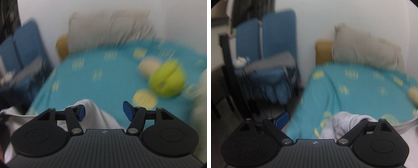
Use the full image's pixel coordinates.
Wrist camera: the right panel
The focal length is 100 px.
[request] Depth order question: does the beige pillow near [366, 51] come after the mustard cushion near [323, 51] going away from the camera? Return JSON.
[reply] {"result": false}
[request] Work out how far the spot at pixel [265, 85] is from the camera's viewpoint. I need it in mm. Return JSON.
[reply] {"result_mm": 548}
[request] Say which is more distant from the camera: the spot at pixel [293, 109] or the spot at pixel [354, 101]. Return JSON.
[reply] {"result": "spot at pixel [293, 109]"}
